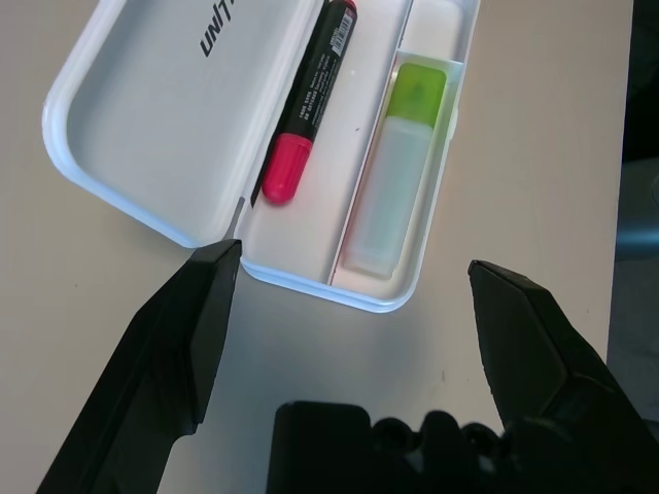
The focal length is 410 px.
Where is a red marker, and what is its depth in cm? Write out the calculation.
Pixel: (325, 51)
Edge pixels: (296, 96), (325, 106)
Span in pixels = √((325 - 296)² + (106 - 96)²) = 31 px
Real span ≈ 1.6 cm
Distance = focal length · real span / span in pixels = 410 · 1.6 / 31 = 21.2 cm
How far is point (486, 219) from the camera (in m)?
0.198
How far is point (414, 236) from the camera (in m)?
0.194
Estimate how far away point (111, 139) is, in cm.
13.1
